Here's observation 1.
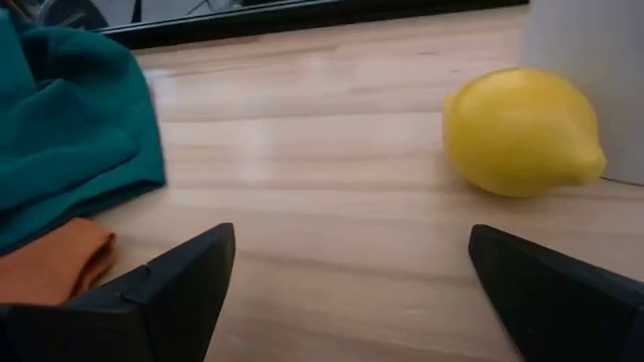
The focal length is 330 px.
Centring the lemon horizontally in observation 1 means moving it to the left.
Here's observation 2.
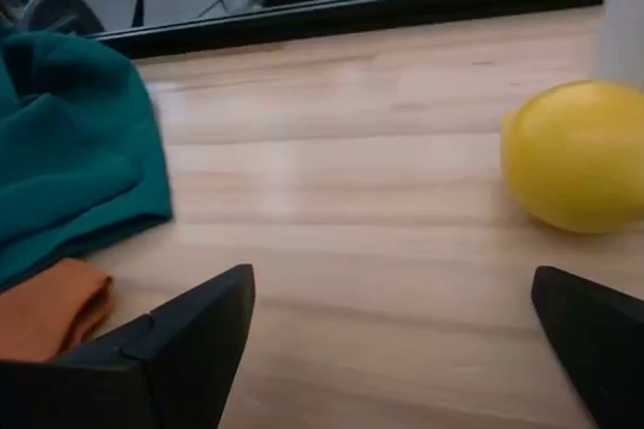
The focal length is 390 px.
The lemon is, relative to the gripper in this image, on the right.
